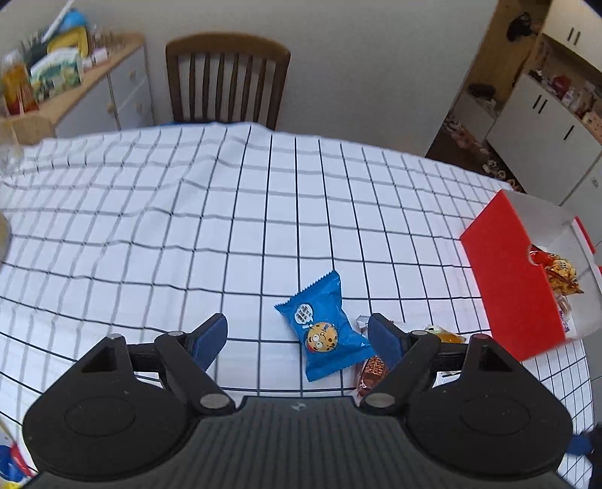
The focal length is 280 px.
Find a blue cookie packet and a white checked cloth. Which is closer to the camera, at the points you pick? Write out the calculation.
Blue cookie packet: at (314, 313), depth ≈ 23.3 cm
White checked cloth: at (145, 233), depth ≈ 28.8 cm
Comparison: 23.3 < 28.8
Closer: blue cookie packet
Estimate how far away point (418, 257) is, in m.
0.34
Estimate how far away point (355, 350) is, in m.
0.22
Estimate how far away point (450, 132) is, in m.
2.22
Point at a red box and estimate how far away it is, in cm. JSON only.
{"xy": [519, 301], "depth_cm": 25.2}
